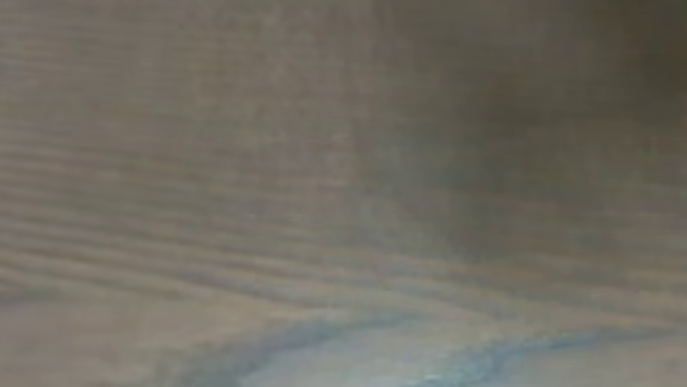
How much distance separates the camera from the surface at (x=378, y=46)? 32.8 centimetres
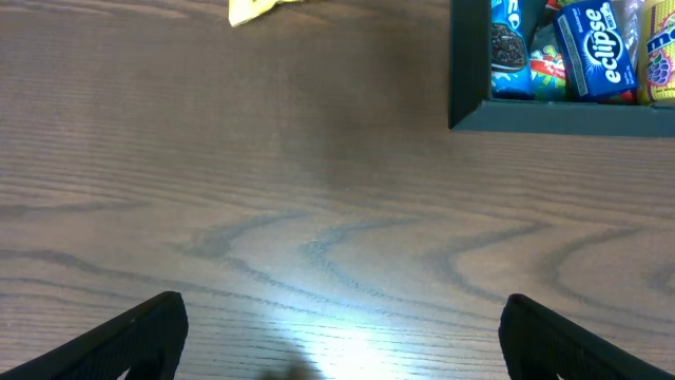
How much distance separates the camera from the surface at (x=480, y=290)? 30.1 centimetres
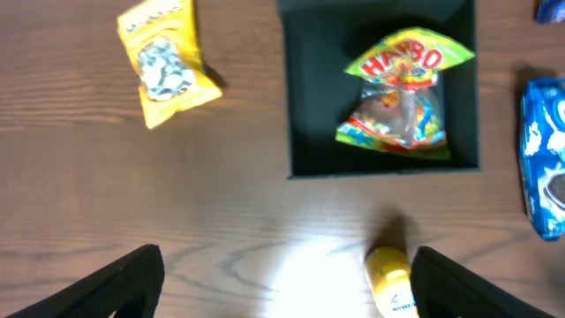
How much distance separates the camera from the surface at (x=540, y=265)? 35.8 centimetres
